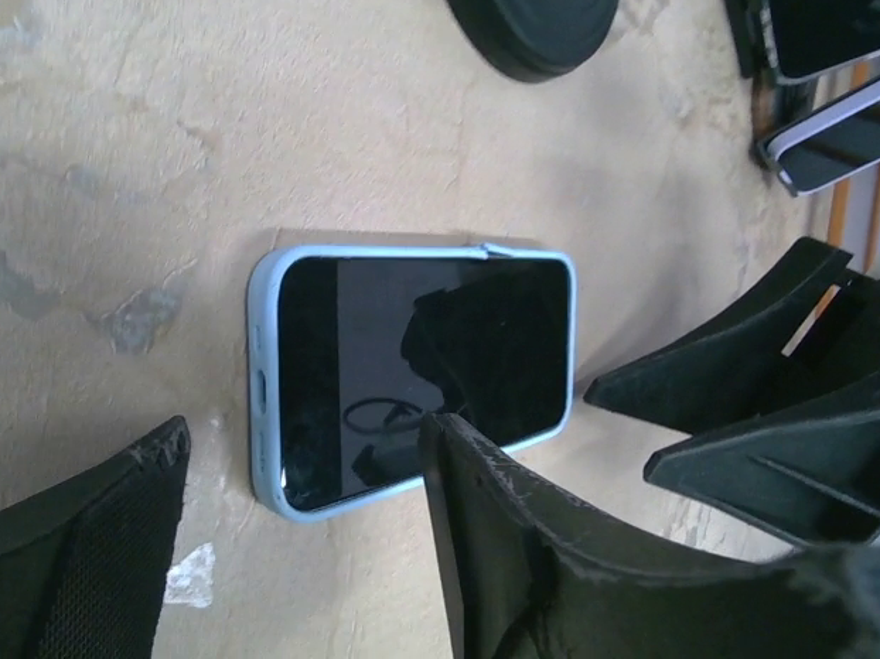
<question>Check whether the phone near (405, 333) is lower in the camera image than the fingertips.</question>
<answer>No.</answer>
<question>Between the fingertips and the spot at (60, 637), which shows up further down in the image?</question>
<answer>In the image, the spot at (60, 637) appears further down.</answer>
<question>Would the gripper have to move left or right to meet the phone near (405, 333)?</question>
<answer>Hmm, right.</answer>
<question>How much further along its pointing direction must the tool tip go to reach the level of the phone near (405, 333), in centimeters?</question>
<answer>About 4.3 centimeters along the axis.</answer>
